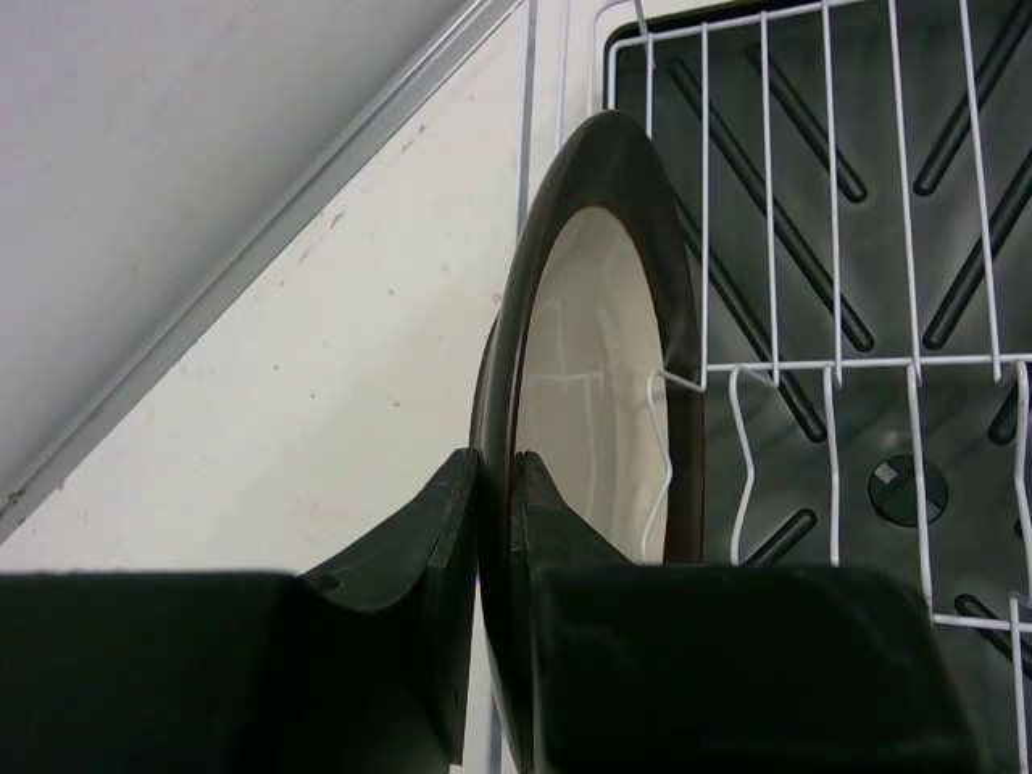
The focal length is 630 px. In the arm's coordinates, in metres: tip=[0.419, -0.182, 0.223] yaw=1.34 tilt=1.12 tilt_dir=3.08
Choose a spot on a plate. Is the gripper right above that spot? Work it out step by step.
Plate: pixel (589, 357)
Where the gripper would land: (565, 481)
Gap right in the image: about 0.009 m
Gap up in the image: about 0.041 m
Image right, in the arm's axes = (cos(yaw), sin(yaw)) = (cos(1.34), sin(1.34)) = (0.229, 0.973)
Image up, in the arm's axes = (-sin(yaw), cos(yaw)) = (-0.973, 0.229)
Move = gap right * image right + gap up * image up = 0.009 * (0.229, 0.973) + 0.041 * (-0.973, 0.229) = (-0.038, 0.018) m
Goal = tip + move = (0.419, -0.182) + (-0.038, 0.018) = (0.381, -0.164) m
Distance to move = sqrt((-0.038)^2 + 0.018^2) = 0.042 m
Lined up (within 0.02 m)? 0.042 >= 0.02, so no
